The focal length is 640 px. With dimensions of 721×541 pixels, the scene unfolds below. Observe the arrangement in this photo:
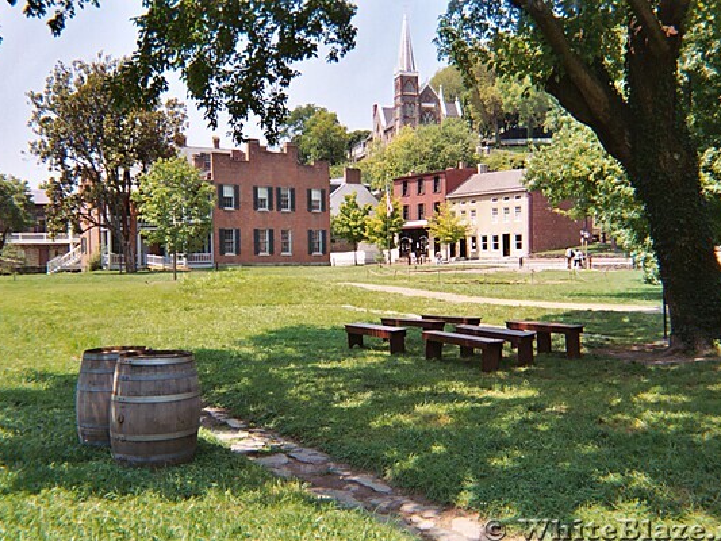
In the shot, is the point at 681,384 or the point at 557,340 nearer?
the point at 681,384

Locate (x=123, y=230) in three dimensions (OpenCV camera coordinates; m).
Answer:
(-14.91, -2.51, 40.27)

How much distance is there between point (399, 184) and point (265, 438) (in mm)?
62544

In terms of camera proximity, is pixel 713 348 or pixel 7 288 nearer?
pixel 713 348

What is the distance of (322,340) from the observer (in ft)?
35.8

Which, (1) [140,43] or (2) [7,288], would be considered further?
(2) [7,288]

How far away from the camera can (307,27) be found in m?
10.9

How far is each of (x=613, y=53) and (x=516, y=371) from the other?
6.05 meters

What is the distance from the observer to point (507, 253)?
189ft

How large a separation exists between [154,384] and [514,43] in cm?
741

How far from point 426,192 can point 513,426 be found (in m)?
59.7

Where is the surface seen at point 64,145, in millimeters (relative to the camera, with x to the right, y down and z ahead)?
(-16578, -7001, 35812)

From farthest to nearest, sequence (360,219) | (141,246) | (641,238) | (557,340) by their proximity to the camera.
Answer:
(360,219) > (141,246) > (641,238) > (557,340)

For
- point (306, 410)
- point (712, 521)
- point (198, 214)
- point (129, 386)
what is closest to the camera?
point (712, 521)

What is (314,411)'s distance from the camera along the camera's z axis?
626cm

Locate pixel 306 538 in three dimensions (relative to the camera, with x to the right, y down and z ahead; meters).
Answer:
(-0.28, 1.40, 3.33)

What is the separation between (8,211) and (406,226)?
37192mm

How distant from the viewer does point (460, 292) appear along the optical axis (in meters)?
21.1

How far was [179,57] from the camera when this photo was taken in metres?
10.00

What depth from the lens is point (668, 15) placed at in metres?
8.87

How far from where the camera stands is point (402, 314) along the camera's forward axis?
49.2ft

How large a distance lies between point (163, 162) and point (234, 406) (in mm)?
27246

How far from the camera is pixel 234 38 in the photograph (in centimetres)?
1056
